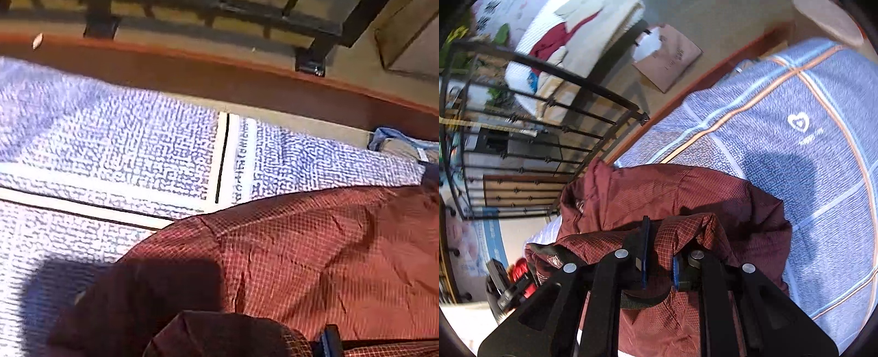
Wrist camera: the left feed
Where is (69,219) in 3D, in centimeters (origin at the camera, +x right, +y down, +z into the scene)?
(-7.3, 1.8, 19.6)

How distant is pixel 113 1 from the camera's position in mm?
692

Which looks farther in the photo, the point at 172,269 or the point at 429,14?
the point at 429,14

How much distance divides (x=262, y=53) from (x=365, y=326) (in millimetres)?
686

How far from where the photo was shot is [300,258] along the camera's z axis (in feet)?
0.58

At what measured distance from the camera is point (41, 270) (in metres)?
0.19

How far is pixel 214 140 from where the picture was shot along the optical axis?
221 mm

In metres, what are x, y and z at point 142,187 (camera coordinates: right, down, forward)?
(-0.038, 0.004, 0.206)

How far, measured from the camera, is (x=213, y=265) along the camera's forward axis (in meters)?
0.17

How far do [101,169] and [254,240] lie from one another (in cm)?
8.6

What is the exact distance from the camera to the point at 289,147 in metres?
0.23

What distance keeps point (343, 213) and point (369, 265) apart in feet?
0.09

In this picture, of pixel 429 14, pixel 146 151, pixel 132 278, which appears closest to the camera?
pixel 132 278

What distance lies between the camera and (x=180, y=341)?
0.11 meters

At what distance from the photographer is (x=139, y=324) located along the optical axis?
0.16m

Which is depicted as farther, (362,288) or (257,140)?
(257,140)

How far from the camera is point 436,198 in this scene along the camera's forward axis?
0.20m

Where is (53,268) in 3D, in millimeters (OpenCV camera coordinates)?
(-80, 40, 187)

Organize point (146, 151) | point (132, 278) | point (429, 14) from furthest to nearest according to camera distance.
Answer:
point (429, 14)
point (146, 151)
point (132, 278)

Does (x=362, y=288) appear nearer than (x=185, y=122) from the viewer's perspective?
Yes

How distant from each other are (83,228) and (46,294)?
0.119ft

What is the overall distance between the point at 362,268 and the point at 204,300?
73mm

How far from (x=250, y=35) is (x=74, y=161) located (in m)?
0.66
